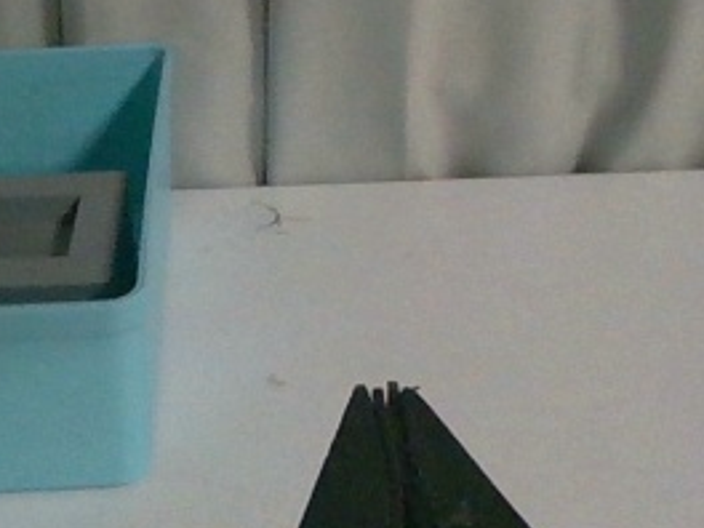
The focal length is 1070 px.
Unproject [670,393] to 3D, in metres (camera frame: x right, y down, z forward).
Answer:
(0.146, 0.059, 0.509)

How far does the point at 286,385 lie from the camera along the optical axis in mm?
505

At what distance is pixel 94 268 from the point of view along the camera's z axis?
43.6 cm

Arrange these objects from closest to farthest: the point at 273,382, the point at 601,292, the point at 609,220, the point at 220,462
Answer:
1. the point at 220,462
2. the point at 273,382
3. the point at 601,292
4. the point at 609,220

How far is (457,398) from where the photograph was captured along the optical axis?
0.501m

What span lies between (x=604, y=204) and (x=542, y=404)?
0.179 meters

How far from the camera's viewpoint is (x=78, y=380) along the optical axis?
0.403 m

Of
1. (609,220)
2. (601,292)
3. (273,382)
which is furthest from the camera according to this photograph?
(609,220)

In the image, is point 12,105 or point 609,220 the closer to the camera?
point 12,105

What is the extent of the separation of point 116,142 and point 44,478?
0.722ft

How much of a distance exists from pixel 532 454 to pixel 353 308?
0.124 meters

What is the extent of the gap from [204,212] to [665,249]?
0.260m

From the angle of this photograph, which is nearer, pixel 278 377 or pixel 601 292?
pixel 278 377

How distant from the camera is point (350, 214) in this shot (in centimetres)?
62.3

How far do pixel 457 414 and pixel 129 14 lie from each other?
27.2 centimetres

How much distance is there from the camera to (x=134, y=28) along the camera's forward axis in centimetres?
56.9

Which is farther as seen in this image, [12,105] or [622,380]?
[12,105]

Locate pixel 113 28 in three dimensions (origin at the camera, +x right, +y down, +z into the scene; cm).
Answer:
(-13.1, -12.9, 56.6)

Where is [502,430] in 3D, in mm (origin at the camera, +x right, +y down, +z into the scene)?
(66, 73, 486)

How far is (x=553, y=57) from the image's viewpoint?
2.027ft

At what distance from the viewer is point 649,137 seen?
2.151ft

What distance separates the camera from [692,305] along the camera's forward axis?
0.560m

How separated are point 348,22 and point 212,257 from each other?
149 mm
